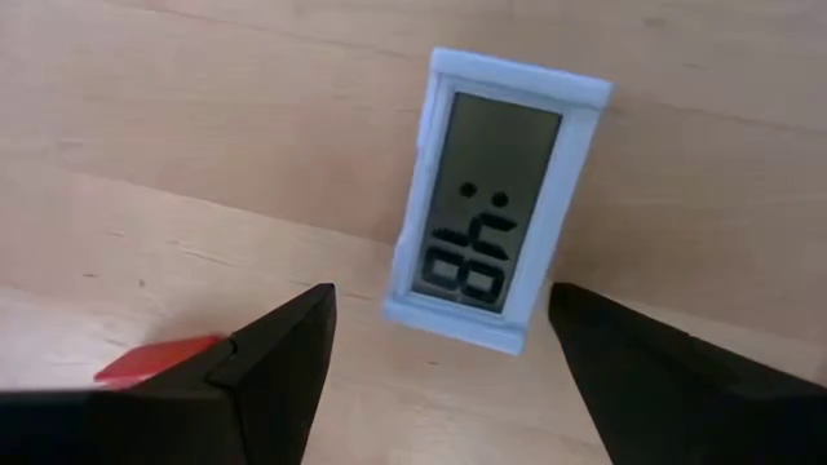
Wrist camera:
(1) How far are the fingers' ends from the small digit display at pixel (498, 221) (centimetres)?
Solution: I'd put it at 2.9 centimetres.
